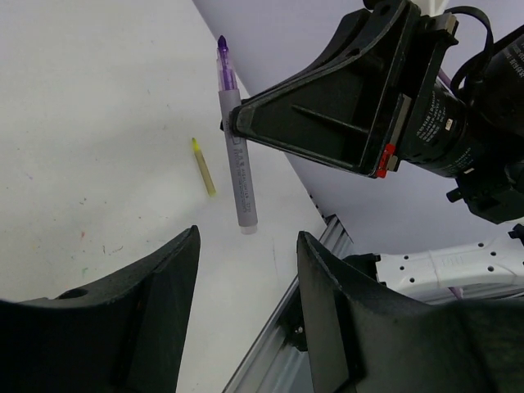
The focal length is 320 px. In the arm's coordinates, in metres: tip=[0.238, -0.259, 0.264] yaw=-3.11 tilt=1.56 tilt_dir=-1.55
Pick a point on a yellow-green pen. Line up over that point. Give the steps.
Yellow-green pen: at (199, 155)
Going straight down, the gripper lands at: (53, 336)
Gap right in the image ≈ 0.106 m
Gap up in the image ≈ 0.300 m
Image right, in the arm's axes = (cos(yaw), sin(yaw)) = (cos(-3.11), sin(-3.11)) = (-1.000, -0.032)
Image up, in the arm's axes = (-sin(yaw), cos(yaw)) = (0.032, -1.000)
Move = gap right × image right + gap up × image up = 0.106 × (-1.000, -0.032) + 0.300 × (0.032, -1.000) = (-0.096, -0.303) m
New position = tip + move = (0.238, -0.259) + (-0.096, -0.303) = (0.142, -0.562) m
Distance to move = √((-0.096)² + (-0.303)²) = 0.318 m
Lined up before moving (within 0.02 m)? 0.318 ≥ 0.02, so no
